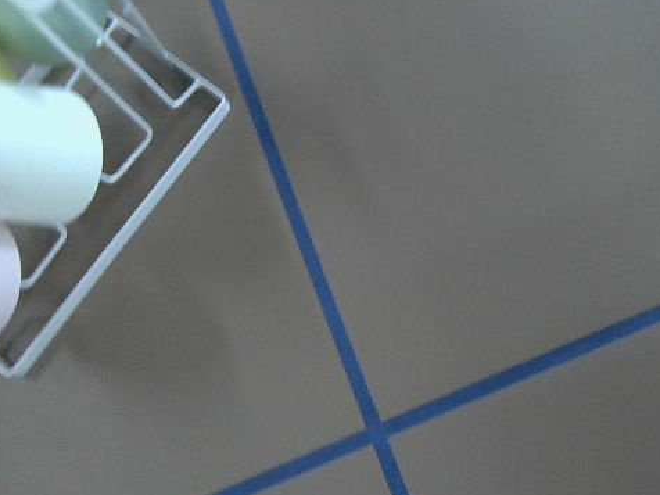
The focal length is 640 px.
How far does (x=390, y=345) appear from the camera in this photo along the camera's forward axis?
406 mm

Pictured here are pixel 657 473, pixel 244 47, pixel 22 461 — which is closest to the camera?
pixel 657 473

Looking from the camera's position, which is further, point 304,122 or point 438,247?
point 304,122

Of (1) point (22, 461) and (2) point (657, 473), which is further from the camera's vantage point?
(1) point (22, 461)

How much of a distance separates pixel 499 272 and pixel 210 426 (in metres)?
0.21

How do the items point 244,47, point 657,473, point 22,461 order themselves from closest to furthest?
point 657,473 < point 22,461 < point 244,47

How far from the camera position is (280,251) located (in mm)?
429

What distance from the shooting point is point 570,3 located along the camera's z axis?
0.44 m

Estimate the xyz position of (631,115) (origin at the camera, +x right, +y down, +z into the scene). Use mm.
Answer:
(200, -88, 419)

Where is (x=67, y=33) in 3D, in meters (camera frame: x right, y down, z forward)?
(-0.133, -0.108, 0.337)

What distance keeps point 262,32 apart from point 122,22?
9.9 centimetres

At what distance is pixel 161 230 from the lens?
0.44 metres

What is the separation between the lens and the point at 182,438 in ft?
1.35

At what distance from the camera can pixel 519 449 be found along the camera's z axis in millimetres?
383

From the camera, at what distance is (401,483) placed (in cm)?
38.8

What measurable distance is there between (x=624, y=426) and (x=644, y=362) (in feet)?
0.13

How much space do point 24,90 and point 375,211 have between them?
0.21 metres

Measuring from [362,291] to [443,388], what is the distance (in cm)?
7.9

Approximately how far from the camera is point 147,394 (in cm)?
42.0

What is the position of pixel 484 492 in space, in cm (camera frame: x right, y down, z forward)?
(9.2, 14.7, 38.0)

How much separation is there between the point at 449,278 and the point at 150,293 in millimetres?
197

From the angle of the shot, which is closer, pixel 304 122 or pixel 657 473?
pixel 657 473

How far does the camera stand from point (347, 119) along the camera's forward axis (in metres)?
0.44
